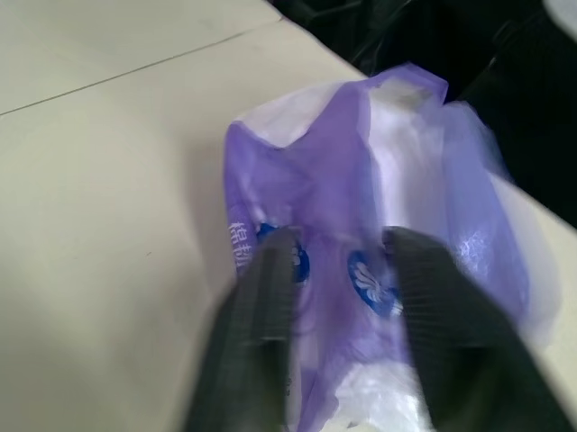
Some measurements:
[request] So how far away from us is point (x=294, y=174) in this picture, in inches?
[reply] 5.2 in.
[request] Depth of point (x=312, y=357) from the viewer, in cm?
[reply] 9.9 cm.
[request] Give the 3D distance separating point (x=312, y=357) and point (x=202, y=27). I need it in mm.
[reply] 254 mm.
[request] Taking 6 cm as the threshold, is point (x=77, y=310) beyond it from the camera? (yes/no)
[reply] Yes.
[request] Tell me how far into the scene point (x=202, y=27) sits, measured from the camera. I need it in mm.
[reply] 264 mm.
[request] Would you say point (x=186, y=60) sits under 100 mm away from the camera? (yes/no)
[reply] No.
